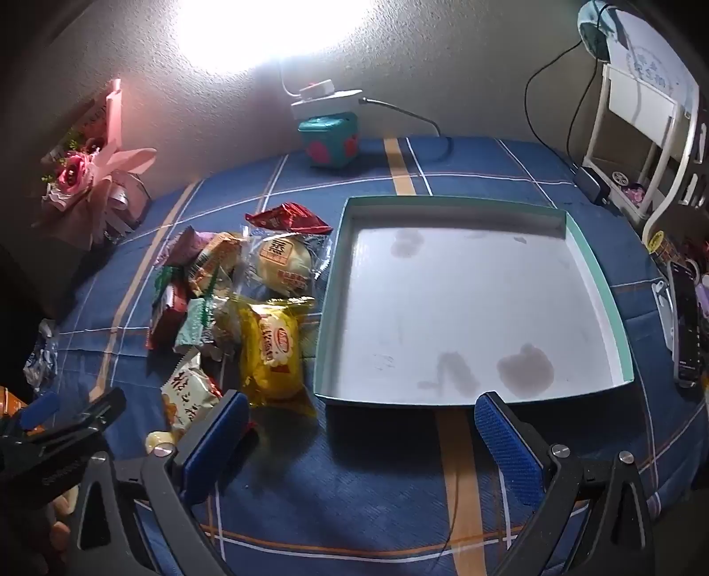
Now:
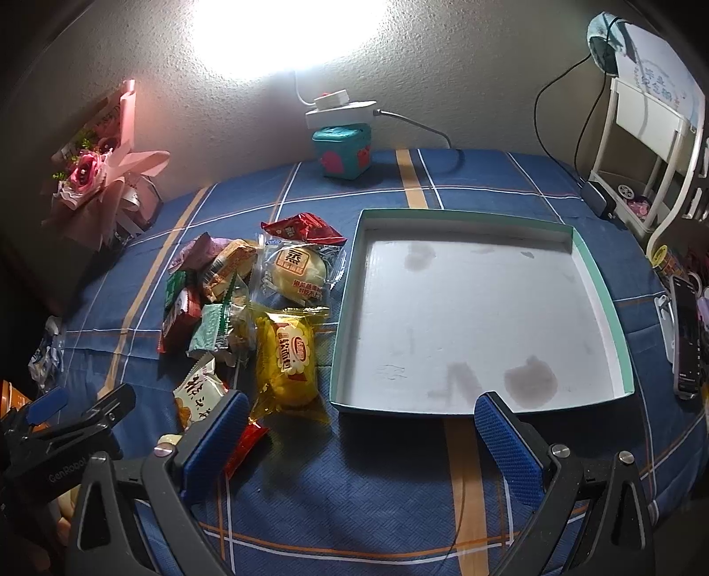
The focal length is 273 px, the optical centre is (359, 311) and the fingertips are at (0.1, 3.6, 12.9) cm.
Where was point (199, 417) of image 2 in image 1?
[185, 412]
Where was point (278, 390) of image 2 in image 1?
[261, 383]
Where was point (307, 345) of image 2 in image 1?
[291, 336]
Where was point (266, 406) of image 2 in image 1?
[251, 400]
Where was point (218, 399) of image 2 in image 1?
[204, 394]
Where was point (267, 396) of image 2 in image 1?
[251, 389]
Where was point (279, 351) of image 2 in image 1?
[262, 343]
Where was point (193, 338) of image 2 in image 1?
[179, 333]
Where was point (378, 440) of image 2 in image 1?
[366, 433]
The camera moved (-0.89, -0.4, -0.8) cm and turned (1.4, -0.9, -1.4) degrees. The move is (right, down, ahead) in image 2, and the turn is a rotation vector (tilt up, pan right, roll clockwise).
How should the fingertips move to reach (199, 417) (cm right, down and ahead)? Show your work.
Match in image 1: (185, 412)
Lens distortion: too large to triangulate
Estimated depth ≈ 19.8 cm
Right of the camera ≈ -14.1 cm
Down from the camera ≈ 9.3 cm
Offset = (right, down, depth) - fingertips = (-14.1, 9.3, 19.8) - (0.1, 3.6, 12.9) = (-14.2, 5.7, 6.9) cm
Between the fingers? no
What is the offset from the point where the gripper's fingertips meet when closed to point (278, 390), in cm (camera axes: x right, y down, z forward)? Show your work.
Match in image 1: (261, 383)
Lens distortion: too large to triangulate
Estimated depth ≈ 19.9 cm
Right of the camera ≈ -6.3 cm
Down from the camera ≈ 6.1 cm
Offset = (right, down, depth) - fingertips = (-6.3, 6.1, 19.9) - (0.1, 3.6, 12.9) = (-6.4, 2.5, 7.0) cm
Between the fingers? no
